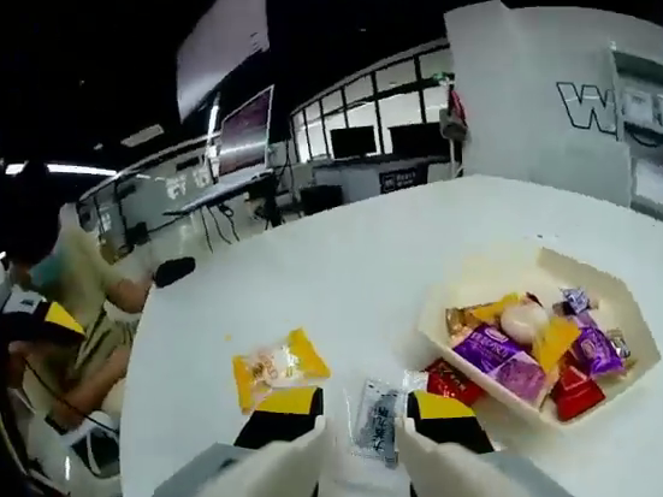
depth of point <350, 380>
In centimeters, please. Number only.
16.3

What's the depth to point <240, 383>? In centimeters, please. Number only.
16.8

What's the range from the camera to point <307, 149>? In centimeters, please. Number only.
544.2

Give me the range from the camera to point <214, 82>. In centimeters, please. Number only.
56.8

